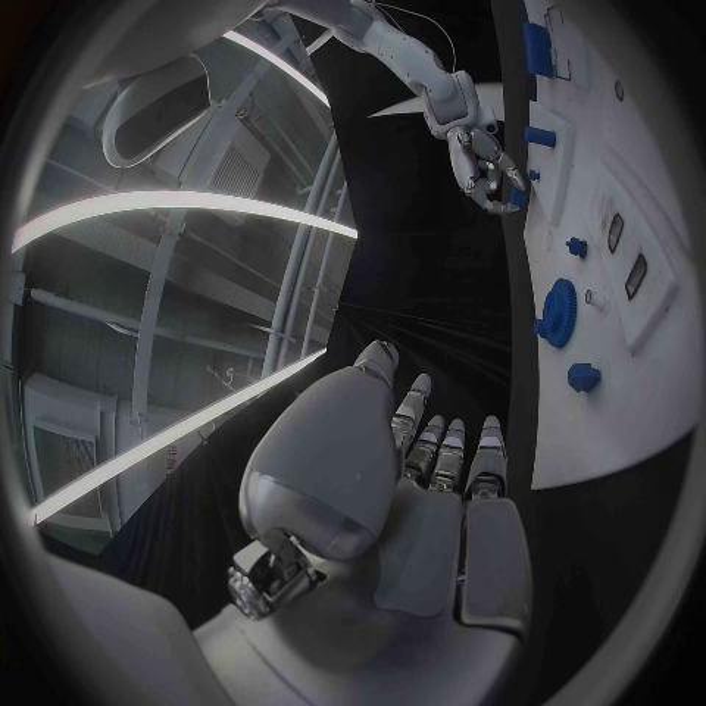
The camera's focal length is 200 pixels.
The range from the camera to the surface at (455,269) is 1.15 m.
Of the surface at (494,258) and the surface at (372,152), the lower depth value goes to the surface at (494,258).
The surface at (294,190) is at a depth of 2.22 m.
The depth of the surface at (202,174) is 1.39 m.
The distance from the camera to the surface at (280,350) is 2.15 m.
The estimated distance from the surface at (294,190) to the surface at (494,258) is 2.38 m.
